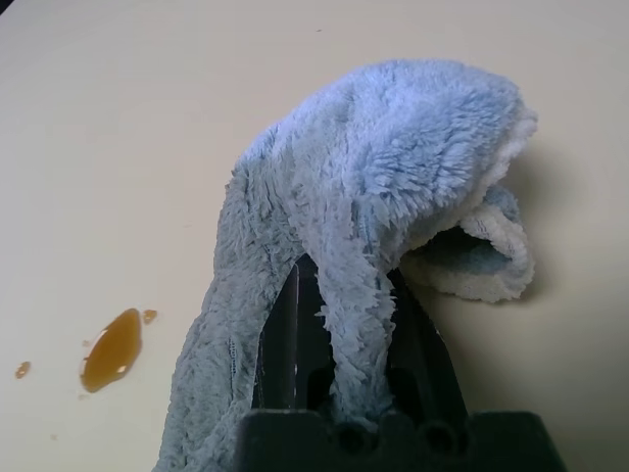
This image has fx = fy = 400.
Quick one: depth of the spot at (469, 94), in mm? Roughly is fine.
102 mm.

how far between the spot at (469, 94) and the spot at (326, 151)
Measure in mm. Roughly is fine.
39 mm.

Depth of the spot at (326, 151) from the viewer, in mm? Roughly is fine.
104 mm.

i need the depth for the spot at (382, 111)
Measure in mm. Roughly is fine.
105 mm.

